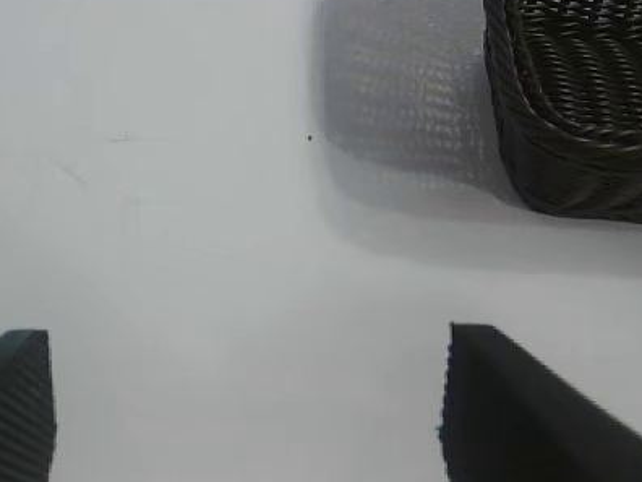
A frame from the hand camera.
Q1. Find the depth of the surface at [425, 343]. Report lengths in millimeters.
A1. 394 millimeters

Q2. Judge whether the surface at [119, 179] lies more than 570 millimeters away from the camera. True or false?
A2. False

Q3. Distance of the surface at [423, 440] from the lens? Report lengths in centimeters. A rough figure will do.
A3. 37 centimeters

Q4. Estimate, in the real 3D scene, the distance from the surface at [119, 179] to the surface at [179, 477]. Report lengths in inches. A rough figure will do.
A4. 6 inches

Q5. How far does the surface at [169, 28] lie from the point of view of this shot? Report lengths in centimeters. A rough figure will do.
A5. 50 centimeters

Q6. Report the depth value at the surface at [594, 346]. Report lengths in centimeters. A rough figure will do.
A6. 40 centimeters

